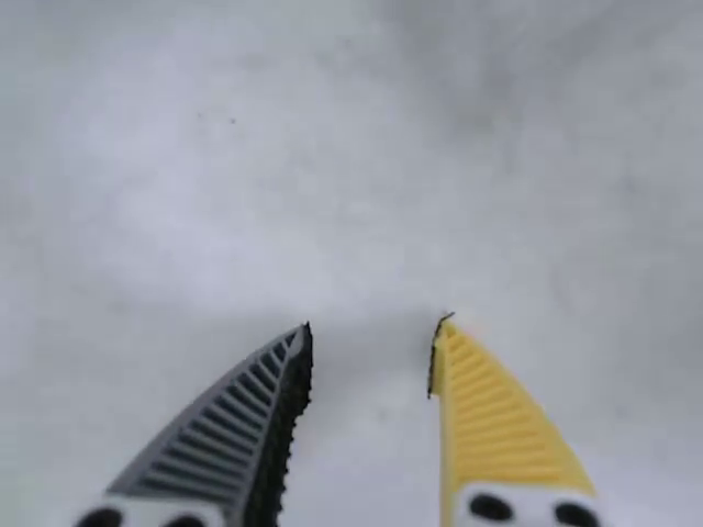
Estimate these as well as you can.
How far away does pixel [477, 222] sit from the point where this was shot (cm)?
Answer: 12.9 centimeters
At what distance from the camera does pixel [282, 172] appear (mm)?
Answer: 130 millimeters
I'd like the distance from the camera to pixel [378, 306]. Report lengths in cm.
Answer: 13.9 centimeters
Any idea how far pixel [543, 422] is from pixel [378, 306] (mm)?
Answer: 54 millimeters
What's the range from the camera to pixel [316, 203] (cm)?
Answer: 13.2 centimeters
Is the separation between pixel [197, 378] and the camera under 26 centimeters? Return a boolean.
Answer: true
